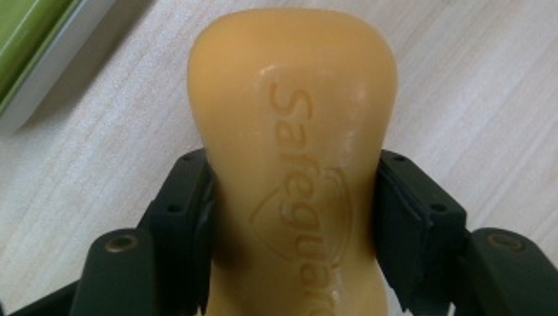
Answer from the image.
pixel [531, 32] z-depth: 6 inches
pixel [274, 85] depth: 3 inches
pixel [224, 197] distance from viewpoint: 3 inches
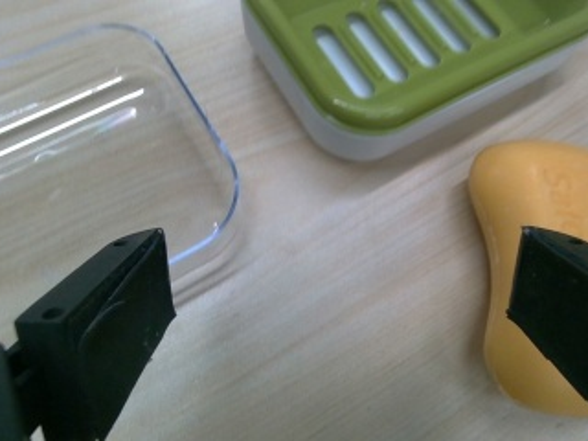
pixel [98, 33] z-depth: 7 inches
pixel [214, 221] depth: 6 inches
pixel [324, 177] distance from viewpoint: 6 inches
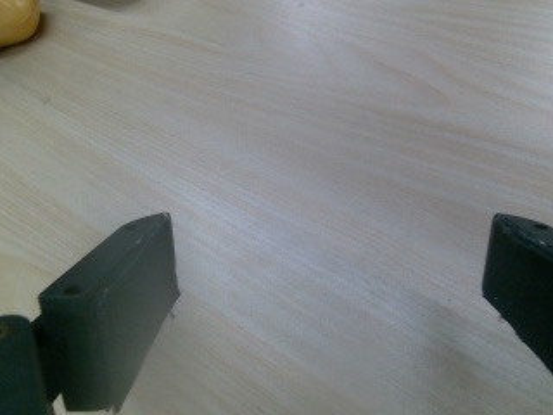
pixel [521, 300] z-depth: 3 inches
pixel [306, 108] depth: 7 inches
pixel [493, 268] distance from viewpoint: 4 inches
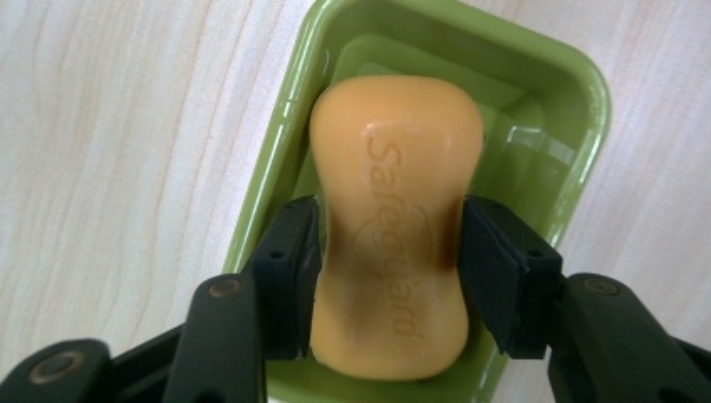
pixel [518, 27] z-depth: 4 inches
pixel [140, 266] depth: 6 inches
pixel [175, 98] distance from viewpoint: 5 inches
